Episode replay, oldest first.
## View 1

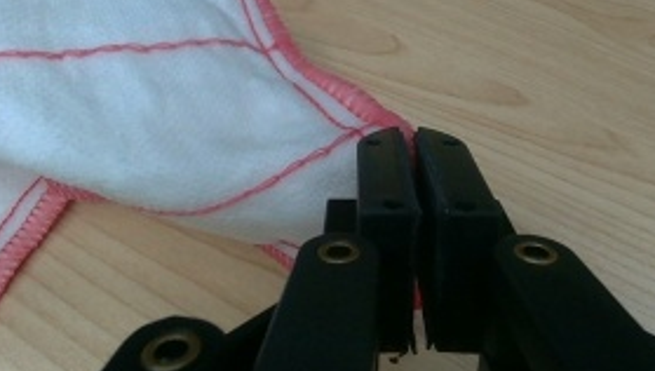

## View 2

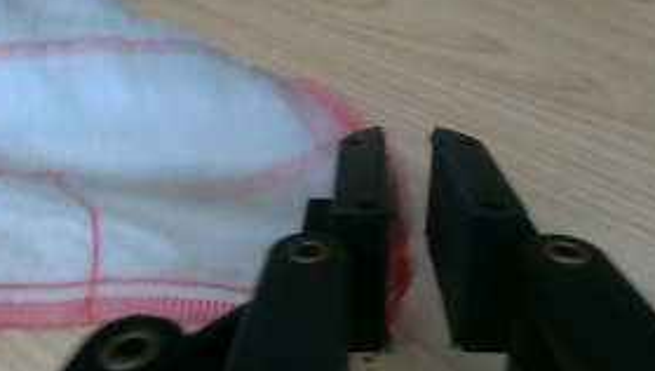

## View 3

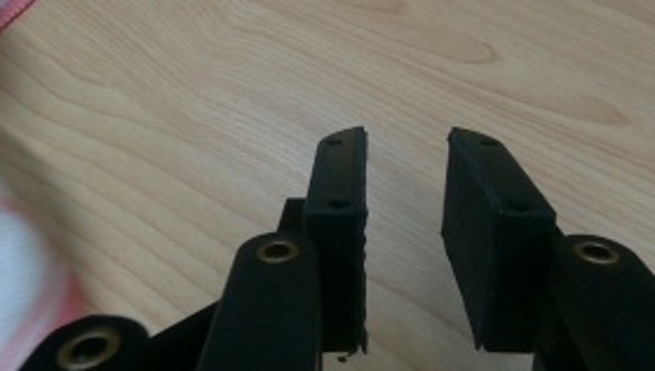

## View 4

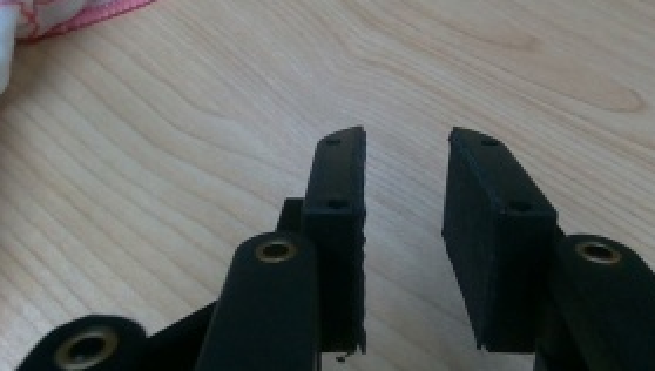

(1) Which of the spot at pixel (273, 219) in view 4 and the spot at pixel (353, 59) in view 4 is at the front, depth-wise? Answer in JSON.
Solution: {"estimate": "spot at pixel (273, 219) in view 4"}
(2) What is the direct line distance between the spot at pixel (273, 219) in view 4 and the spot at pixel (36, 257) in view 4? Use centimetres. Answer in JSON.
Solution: {"estimate_cm": 6.8}
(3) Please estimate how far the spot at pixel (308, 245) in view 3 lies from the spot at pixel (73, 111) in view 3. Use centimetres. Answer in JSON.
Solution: {"estimate_cm": 13.8}
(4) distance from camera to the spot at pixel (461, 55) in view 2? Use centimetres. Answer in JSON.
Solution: {"estimate_cm": 18.5}
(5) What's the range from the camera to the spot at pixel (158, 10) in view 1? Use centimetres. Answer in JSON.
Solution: {"estimate_cm": 14.3}
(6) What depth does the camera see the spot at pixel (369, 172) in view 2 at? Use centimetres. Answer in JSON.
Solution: {"estimate_cm": 8.8}
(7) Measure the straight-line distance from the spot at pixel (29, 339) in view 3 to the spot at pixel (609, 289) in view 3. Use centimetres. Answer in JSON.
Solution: {"estimate_cm": 12.3}
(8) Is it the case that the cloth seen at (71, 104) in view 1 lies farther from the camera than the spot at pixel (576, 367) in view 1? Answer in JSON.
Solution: {"estimate": true}
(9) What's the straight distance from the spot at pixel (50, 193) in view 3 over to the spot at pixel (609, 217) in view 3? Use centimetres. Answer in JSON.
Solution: {"estimate_cm": 17.6}
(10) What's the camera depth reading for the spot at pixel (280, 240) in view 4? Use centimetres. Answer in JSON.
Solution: {"estimate_cm": 7.7}
